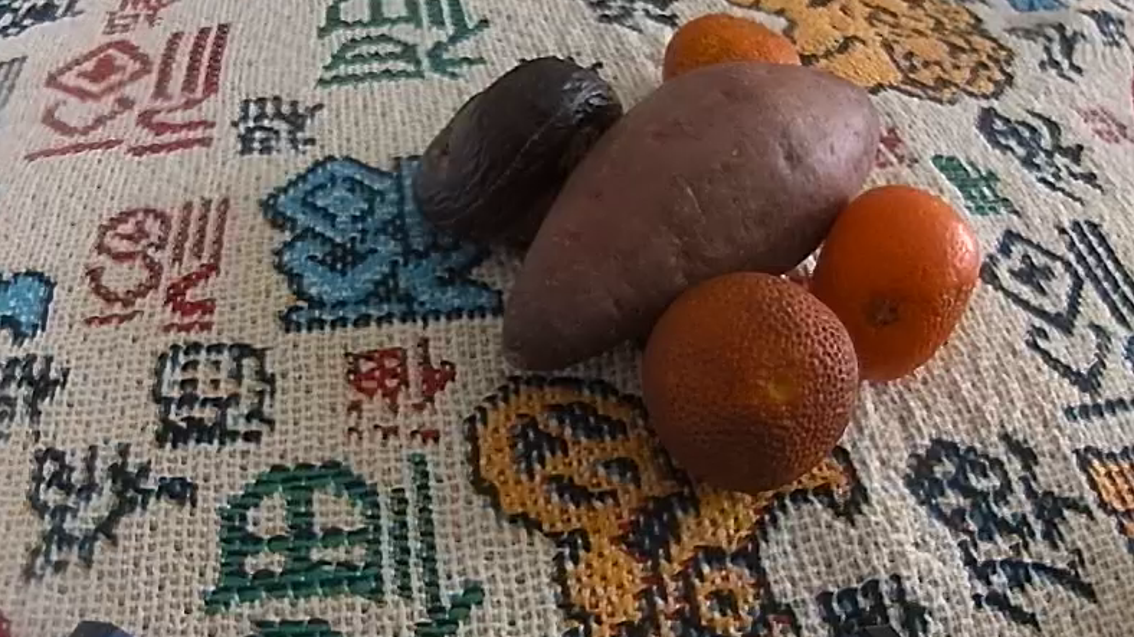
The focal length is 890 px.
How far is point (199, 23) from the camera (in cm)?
23.0
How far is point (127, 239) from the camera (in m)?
0.172
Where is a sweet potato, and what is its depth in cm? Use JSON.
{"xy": [695, 214], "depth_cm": 13.1}
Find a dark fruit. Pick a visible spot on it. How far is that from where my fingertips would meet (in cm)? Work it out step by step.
Where the fingertips would meet: pixel (479, 619), depth ≈ 13.1 cm
Dark fruit: pixel (515, 150), depth ≈ 14.5 cm
Forward = object depth − fingertip depth = 14.5 − 13.1 = 1.4 cm
Right of the fingertips ≈ 0.6 cm
Down from the fingertips ≈ -7.5 cm
Distance = √(forward² + right² + down²) = √(1.4² + 0.6² + (-7.5)²) = 7.7 cm
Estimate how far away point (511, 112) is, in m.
0.146
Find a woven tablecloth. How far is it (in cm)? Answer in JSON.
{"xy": [350, 445], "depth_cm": 13.9}
